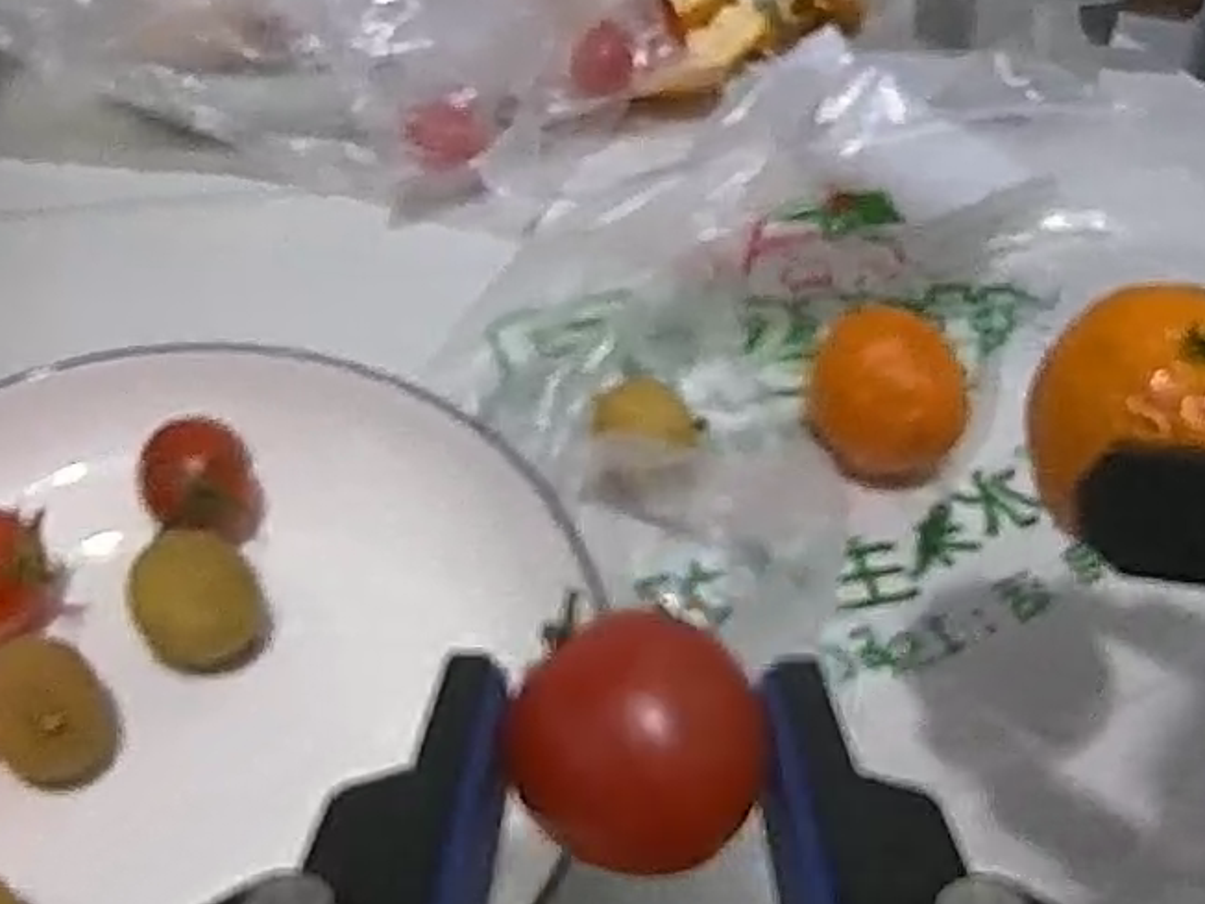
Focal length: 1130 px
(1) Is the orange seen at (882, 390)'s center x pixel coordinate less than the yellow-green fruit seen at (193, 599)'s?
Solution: no
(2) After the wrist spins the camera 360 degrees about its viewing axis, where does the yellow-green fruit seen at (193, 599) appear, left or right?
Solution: left
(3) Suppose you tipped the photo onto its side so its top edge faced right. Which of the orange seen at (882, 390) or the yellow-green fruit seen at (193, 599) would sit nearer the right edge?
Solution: the orange
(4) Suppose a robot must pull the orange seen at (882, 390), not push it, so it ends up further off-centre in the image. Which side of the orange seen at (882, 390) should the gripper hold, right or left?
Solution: right
